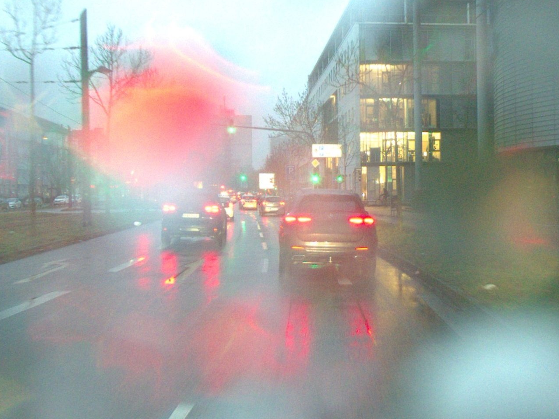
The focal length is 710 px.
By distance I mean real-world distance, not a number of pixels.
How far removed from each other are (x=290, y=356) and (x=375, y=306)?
169cm

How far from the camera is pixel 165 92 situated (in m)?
49.0

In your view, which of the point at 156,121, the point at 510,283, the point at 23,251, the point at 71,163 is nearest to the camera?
the point at 510,283

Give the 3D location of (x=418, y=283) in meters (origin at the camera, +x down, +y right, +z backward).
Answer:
(1.25, 2.45, -12.30)

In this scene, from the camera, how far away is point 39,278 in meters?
13.3

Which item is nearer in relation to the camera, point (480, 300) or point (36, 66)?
point (480, 300)

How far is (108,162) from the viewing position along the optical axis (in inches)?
1414

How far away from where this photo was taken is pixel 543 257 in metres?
14.0

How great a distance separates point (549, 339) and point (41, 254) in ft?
48.1

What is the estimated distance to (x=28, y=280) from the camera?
12.7 m

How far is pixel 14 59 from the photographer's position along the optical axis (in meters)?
23.2

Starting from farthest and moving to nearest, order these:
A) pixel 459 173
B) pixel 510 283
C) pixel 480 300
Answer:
pixel 459 173 → pixel 510 283 → pixel 480 300

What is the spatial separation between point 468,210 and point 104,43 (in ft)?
75.0

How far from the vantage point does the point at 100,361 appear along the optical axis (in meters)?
6.71

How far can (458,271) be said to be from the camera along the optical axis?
12131mm

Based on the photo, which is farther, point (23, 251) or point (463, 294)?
point (23, 251)

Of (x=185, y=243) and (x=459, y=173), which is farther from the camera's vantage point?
(x=459, y=173)

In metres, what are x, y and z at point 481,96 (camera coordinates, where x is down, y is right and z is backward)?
(-6.38, 11.93, -40.84)

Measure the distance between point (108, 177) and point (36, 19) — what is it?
13350 millimetres

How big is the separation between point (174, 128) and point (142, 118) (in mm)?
2263

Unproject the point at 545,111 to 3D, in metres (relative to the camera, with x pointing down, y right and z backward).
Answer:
(-5.08, 14.44, -37.32)

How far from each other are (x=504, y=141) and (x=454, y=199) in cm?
491

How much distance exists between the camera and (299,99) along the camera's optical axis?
151 feet
